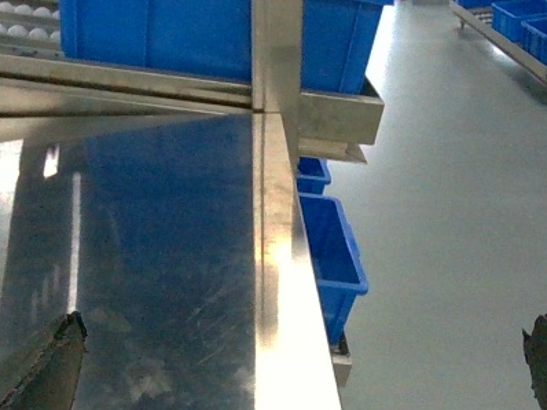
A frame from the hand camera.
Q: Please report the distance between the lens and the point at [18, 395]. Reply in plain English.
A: Looks like 7.9 cm.
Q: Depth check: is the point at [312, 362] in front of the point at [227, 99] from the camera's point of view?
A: yes
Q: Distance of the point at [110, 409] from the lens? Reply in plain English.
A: Close to 33.0 cm.
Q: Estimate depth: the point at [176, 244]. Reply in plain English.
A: About 48.4 cm from the camera.
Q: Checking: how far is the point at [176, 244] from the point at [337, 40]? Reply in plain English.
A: I get 44.7 cm.
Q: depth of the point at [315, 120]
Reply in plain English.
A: It's 82.0 cm away.
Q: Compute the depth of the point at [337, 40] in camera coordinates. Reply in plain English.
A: I'd estimate 79.3 cm.
